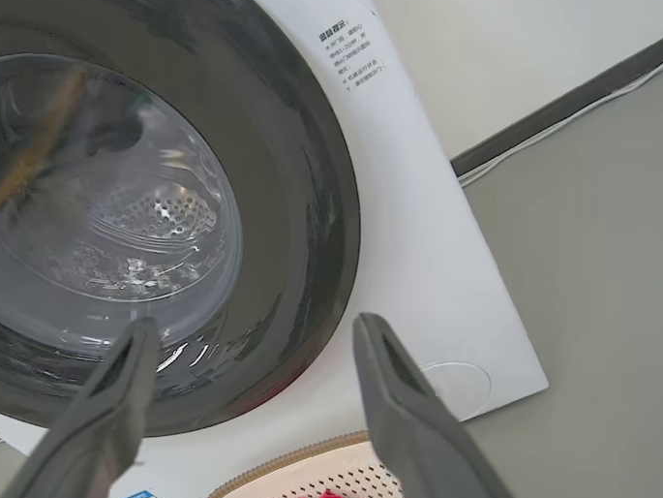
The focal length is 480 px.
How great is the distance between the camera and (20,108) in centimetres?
37.7

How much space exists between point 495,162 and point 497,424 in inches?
23.74

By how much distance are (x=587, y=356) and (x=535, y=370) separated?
84 mm

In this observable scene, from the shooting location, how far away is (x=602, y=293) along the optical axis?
0.67 metres

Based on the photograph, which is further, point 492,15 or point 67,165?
point 492,15

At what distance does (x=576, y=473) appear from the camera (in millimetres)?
513

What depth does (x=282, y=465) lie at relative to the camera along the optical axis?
51.2 centimetres

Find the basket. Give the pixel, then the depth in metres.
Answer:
(289, 490), 0.525 metres

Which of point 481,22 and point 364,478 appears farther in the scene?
point 481,22

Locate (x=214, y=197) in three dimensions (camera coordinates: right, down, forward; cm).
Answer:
(-10.8, -4.8, 43.3)

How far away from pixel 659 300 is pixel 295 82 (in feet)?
1.72

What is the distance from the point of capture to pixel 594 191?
0.83m

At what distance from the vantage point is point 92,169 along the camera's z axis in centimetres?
42.6

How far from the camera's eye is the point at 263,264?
0.43 meters

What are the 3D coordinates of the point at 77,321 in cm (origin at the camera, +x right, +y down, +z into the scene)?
(-28.2, 8.0, 49.1)

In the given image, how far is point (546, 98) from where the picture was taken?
1.02 meters

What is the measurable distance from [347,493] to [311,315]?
232 millimetres

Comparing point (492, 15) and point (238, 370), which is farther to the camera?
point (492, 15)
